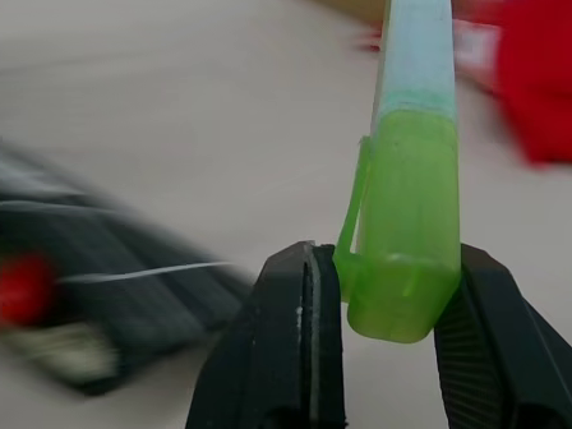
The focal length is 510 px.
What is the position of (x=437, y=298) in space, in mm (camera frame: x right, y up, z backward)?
(23, -13, -76)

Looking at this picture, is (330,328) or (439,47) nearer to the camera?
(330,328)

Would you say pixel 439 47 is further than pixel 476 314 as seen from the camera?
Yes

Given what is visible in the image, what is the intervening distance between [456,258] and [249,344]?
33 millimetres

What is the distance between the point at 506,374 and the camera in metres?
0.060

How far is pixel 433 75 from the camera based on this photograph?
10.5cm

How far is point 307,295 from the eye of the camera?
7.2 cm

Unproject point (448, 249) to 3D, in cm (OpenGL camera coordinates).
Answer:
(2.5, -0.5, -7.5)

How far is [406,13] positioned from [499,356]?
3.57 inches

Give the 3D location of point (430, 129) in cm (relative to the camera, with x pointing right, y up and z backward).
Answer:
(2.7, 1.6, -9.2)

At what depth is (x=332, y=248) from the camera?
0.084 metres

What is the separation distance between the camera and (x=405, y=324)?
3.20 inches

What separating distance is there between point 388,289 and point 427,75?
52 millimetres

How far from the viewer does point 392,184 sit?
8.3 centimetres

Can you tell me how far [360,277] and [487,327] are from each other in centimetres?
2.0

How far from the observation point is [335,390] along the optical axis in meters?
0.061

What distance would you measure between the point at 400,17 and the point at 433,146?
0.048 meters

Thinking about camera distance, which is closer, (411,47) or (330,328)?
(330,328)

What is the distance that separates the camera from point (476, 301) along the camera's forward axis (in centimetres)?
6.9

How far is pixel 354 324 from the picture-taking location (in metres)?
0.084
